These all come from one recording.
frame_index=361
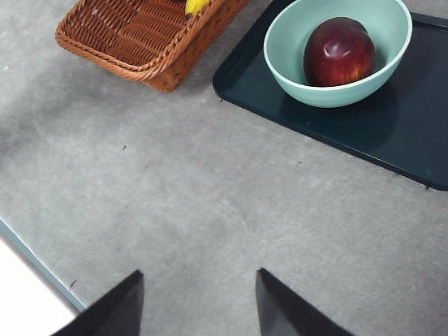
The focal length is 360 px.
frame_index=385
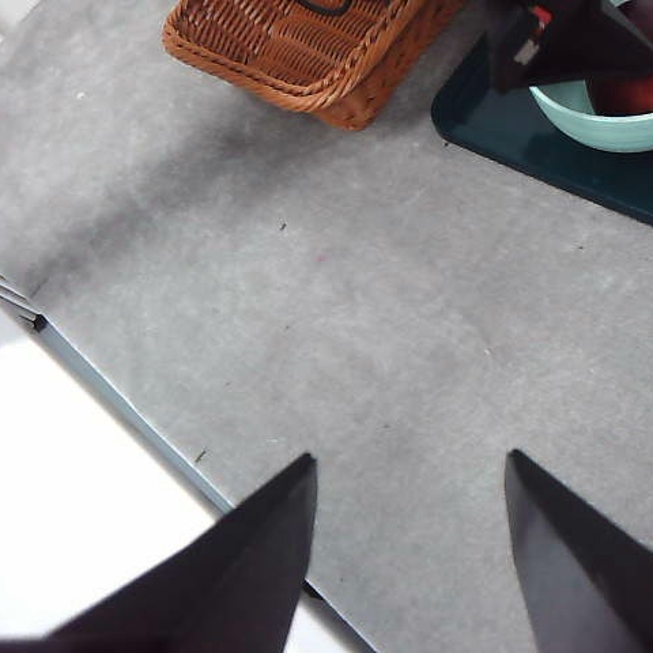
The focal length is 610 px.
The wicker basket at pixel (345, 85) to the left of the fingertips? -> yep
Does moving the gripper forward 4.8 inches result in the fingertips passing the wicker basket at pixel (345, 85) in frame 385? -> nope
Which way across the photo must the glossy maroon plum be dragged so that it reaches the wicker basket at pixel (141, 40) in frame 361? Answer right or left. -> left
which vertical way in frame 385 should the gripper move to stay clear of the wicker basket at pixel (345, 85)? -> down
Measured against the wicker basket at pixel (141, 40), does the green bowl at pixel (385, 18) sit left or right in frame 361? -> right
